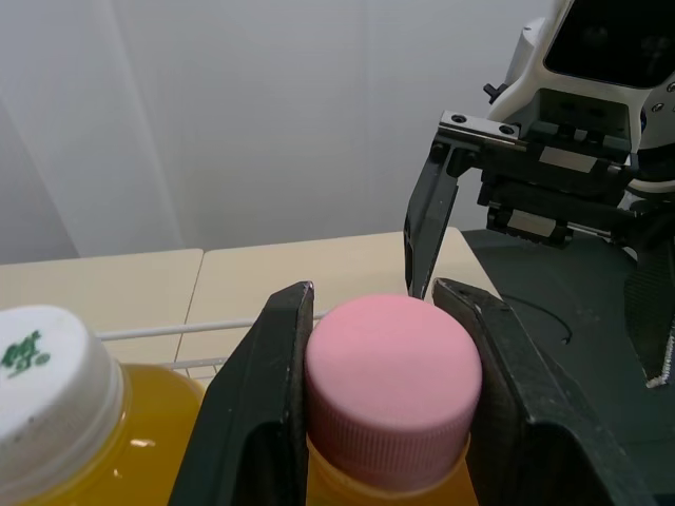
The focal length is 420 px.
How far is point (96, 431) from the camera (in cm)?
7.6
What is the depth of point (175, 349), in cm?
45.7
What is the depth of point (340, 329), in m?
0.078
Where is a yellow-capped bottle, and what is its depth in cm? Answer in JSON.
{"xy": [97, 429], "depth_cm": 7.6}
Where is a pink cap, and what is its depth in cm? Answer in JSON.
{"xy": [392, 364], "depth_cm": 7.1}
